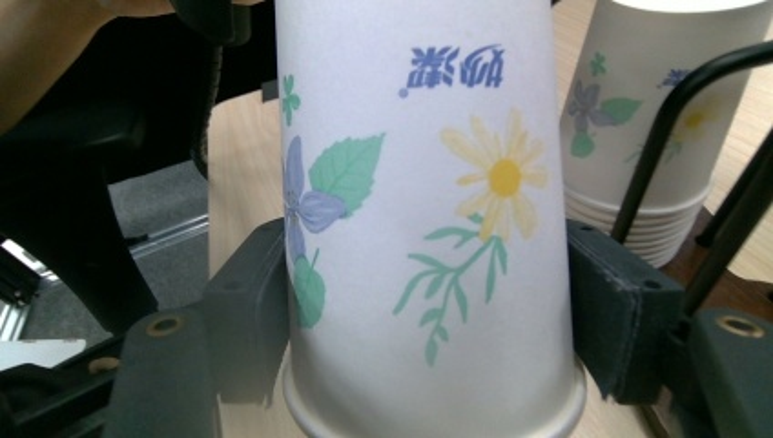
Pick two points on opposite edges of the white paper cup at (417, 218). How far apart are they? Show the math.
Real span ≈ 4.4 cm
Edge pixels: (287, 221), (562, 215)
Span in pixels = √((562 - 287)² + (221 - 215)²) = 275 px
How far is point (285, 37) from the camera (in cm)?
6.4
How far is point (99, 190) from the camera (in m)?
0.34
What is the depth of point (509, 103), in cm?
5.5
